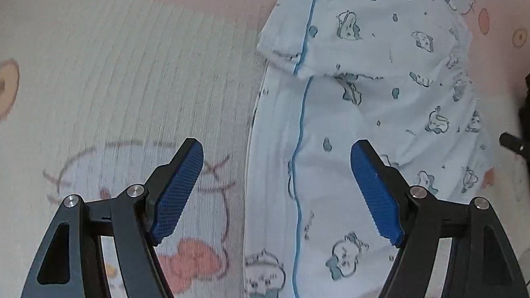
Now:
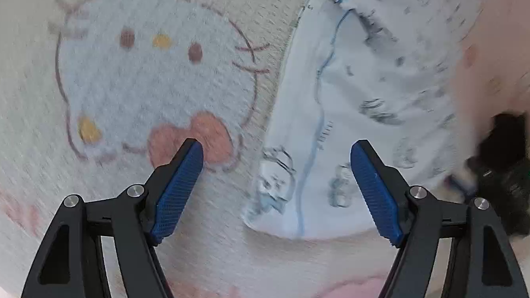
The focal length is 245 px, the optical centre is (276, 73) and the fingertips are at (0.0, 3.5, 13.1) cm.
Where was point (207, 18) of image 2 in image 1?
[161, 155]
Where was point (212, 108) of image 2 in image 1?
[191, 233]
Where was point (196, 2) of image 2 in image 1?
[147, 143]
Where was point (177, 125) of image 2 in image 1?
[167, 254]
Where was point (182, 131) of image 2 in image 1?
[173, 257]
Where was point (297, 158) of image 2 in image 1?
[281, 254]
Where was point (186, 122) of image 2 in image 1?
[173, 249]
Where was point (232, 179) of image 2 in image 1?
[225, 285]
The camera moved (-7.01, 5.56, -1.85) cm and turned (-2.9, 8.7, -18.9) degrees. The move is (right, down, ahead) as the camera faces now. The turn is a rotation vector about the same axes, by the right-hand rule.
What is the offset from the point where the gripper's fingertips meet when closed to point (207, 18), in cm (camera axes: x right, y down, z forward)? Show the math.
Match in image 1: (161, 155)
Lens distortion: too large to triangulate
Depth by eye ≈ 15.9 cm
Right of the camera ≈ -4.8 cm
Down from the camera ≈ -3.8 cm
From the fingertips = (right, down, depth) - fingertips = (-4.8, -3.8, 15.9) - (0.0, 3.5, 13.1) = (-4.8, -7.3, 2.8) cm
Between the fingers? no
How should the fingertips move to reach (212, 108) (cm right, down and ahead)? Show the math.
Match in image 1: (191, 233)
Lens distortion: too large to triangulate
Depth by eye ≈ 14.7 cm
Right of the camera ≈ -4.0 cm
Down from the camera ≈ 2.1 cm
From the fingertips = (right, down, depth) - fingertips = (-4.0, 2.1, 14.7) - (0.0, 3.5, 13.1) = (-4.0, -1.4, 1.6) cm
Between the fingers? no
